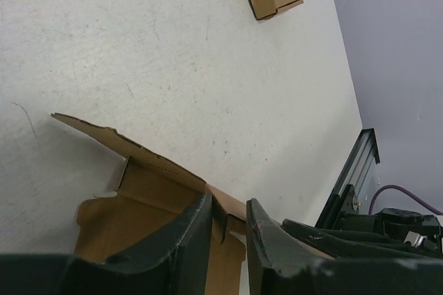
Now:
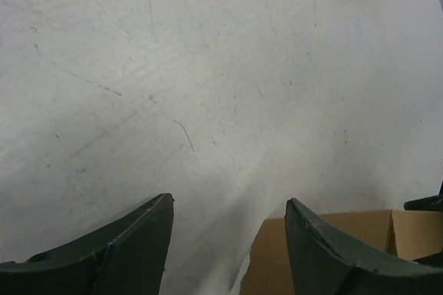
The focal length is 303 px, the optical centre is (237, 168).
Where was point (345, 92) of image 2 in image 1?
[232, 106]
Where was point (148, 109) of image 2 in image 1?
out of view
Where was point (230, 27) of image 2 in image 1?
[103, 23]
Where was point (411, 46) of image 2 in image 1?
[310, 76]
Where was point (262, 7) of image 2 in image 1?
[146, 11]
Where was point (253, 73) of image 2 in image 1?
[125, 71]
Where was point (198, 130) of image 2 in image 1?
[45, 116]
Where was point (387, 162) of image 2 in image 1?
[270, 176]
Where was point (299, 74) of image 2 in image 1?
[180, 81]
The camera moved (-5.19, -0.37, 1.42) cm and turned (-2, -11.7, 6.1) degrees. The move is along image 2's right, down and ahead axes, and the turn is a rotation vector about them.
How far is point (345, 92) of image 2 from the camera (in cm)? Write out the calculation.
Match in image 1: (232, 106)
Lens distortion: small
With the camera's turn undone = (232, 106) rotated by (2, 11.7, -6.1) degrees = (287, 91)
Shift in x = 287 - 345 = -58 px
Pixels from centre = 287 - 237 = 50 px
Depth = (focal length * move right - pixels from centre * move ahead) / shift = (303 * (-5.19) - 50 * 1.42) / (-58) = (-1572.57 - 71) / (-58) = -1643.57 / (-58) = 28.3 cm
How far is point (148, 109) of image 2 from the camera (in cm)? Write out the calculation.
Match in image 1: out of view, so can't triangulate
Estimated depth ≈ 15.2 cm
